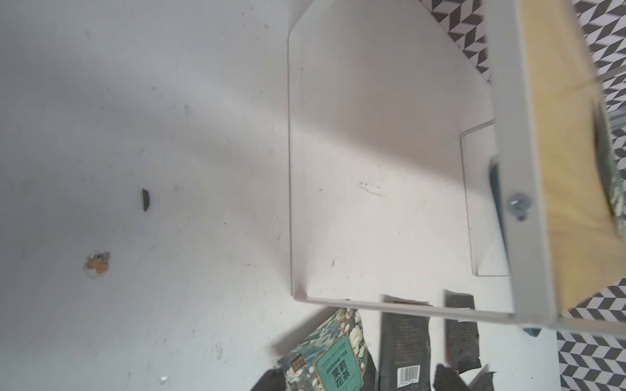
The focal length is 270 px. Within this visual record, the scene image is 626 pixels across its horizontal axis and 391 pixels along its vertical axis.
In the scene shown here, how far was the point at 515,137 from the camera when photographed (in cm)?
9.1

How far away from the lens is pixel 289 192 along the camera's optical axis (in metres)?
0.221

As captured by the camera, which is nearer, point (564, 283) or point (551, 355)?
point (564, 283)

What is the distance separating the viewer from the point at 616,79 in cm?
49.5

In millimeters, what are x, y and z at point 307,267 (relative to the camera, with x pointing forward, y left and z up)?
(216, 3, -56)

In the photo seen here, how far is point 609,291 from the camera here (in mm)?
532

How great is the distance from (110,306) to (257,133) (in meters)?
0.135

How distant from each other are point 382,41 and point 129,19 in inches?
10.28

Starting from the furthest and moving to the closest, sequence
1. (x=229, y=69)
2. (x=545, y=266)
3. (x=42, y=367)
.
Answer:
1. (x=229, y=69)
2. (x=42, y=367)
3. (x=545, y=266)

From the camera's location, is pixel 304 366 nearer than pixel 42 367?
No

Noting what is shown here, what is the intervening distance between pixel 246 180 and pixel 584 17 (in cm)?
57.6

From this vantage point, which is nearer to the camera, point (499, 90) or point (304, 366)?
point (499, 90)

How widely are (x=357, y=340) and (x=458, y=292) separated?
0.189 m

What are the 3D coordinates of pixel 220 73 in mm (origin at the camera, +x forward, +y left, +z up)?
(209, 64, 81)

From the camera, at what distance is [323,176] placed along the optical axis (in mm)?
244

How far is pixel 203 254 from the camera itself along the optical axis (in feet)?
0.583

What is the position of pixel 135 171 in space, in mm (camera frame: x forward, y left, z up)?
(168, 101, 11)

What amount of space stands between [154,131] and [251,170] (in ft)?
0.201

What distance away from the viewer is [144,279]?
159 millimetres

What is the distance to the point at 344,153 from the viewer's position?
10.42 inches

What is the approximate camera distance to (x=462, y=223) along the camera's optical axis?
37.5 centimetres

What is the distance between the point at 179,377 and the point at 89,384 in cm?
4.0

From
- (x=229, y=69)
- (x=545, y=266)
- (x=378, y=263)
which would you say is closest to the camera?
(x=545, y=266)
